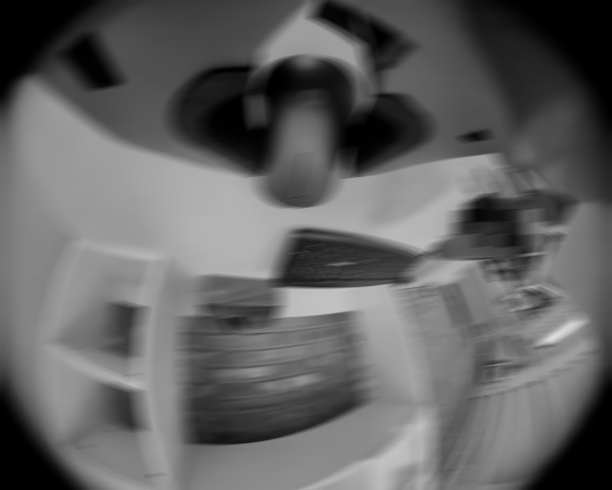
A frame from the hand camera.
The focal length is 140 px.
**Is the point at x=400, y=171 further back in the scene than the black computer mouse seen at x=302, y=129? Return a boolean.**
true

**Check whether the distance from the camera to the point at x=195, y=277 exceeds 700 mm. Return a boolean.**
false

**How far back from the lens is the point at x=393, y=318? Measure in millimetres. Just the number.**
457

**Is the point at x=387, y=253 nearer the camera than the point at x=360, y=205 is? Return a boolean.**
false

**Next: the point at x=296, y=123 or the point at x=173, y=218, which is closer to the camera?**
point at x=296, y=123

